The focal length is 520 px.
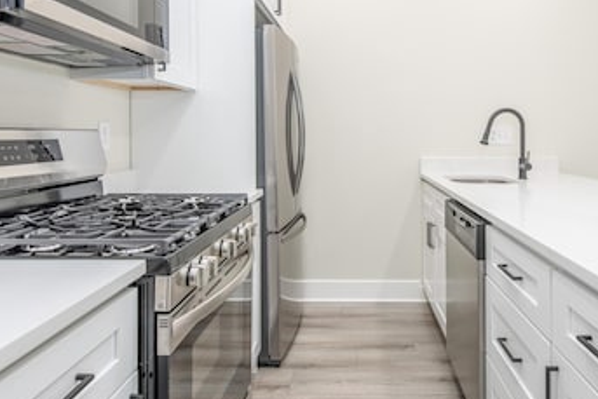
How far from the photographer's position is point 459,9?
338cm

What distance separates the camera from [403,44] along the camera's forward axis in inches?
136

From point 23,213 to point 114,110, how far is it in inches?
33.4

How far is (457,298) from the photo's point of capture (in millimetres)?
2159

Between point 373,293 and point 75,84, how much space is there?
7.60ft

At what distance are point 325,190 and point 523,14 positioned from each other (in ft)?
6.02

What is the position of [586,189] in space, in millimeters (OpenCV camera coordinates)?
(1345, -47, 2309)

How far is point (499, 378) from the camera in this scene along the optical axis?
1646 millimetres

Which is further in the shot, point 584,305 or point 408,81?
point 408,81

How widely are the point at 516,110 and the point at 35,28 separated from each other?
9.90 ft

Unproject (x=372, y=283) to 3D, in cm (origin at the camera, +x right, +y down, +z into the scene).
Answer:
(52, 56, 363)

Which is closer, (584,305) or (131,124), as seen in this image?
(584,305)

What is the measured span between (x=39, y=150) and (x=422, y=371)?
188 centimetres

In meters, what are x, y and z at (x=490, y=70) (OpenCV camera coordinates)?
(1.33, -0.89, 3.41)

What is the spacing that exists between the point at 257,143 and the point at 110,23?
3.32ft

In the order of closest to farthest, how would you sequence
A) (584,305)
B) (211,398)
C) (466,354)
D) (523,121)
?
1. (584,305)
2. (211,398)
3. (466,354)
4. (523,121)

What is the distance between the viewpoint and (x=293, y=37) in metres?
3.50

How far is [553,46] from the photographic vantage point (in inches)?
132

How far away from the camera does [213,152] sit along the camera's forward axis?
251 cm

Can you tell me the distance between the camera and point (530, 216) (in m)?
1.52

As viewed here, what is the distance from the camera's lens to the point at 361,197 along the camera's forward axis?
3589 millimetres

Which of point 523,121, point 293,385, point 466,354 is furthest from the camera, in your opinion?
point 523,121

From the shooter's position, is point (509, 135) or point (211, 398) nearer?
point (211, 398)
